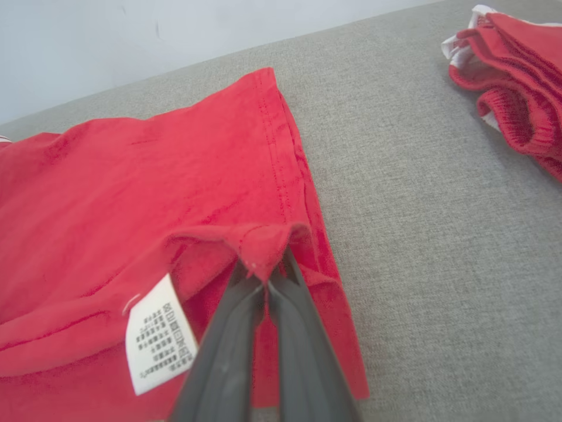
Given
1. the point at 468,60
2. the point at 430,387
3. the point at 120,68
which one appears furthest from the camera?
the point at 120,68

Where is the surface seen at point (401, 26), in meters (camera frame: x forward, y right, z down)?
(0.293, 0.117, -0.179)

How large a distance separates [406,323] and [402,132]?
12.4 centimetres

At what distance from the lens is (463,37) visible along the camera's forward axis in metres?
0.196

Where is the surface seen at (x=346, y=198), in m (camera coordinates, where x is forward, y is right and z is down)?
(0.173, 0.039, -0.007)

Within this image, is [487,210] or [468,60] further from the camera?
[468,60]

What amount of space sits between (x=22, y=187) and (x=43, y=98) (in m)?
0.361

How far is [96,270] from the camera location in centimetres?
17.4

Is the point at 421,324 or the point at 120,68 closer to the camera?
the point at 421,324

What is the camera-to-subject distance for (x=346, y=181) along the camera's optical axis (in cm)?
17.9

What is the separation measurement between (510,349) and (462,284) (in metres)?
0.032

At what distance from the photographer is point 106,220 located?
19.8 cm

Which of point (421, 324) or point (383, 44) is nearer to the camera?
point (421, 324)

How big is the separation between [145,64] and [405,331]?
0.533 metres

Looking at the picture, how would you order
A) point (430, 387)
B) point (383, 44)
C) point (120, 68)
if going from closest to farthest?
point (430, 387) → point (383, 44) → point (120, 68)

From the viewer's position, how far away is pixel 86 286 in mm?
168

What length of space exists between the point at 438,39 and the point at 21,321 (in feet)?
1.196

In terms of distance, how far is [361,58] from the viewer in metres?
0.262

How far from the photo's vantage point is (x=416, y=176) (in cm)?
17.4

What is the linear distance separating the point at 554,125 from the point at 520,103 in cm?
3.4

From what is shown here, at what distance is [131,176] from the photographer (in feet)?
0.715

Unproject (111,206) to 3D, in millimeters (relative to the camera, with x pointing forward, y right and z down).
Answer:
(204, -120, -3)

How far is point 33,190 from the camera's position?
0.782 ft
